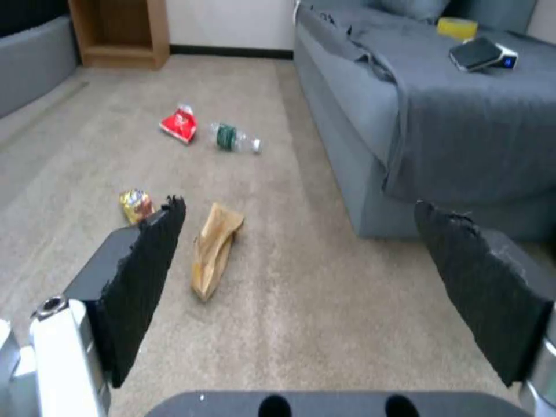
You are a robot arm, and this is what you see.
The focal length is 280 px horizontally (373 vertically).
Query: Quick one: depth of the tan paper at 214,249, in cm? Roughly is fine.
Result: 60 centimetres
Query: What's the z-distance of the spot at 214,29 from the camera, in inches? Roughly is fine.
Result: 71 inches
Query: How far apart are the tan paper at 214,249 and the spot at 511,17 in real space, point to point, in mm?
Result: 1218 millimetres
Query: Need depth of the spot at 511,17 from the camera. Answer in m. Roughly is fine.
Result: 1.02 metres
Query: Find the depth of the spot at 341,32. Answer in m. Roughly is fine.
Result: 0.86 metres
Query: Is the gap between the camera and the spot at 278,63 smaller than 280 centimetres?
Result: yes
